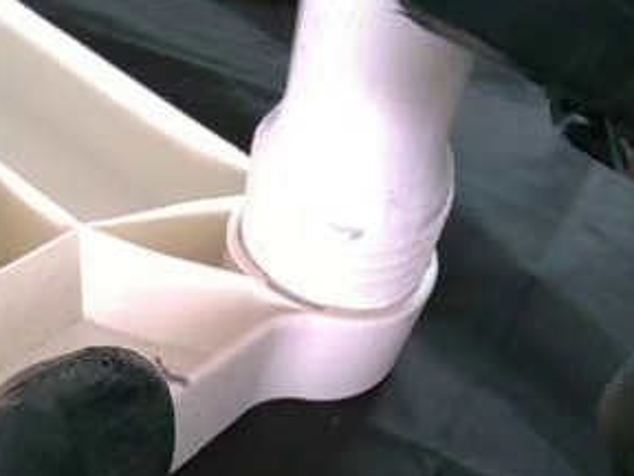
Estimate the camera's range to the surface at (45, 217). I need it in inches.
Answer: 9.3 inches
closer one? the surface at (89, 166) / the surface at (45, 225)
Answer: the surface at (45, 225)
Hey, which is nearer the camera, the surface at (628, 245) or the surface at (216, 236)?
Answer: the surface at (216, 236)
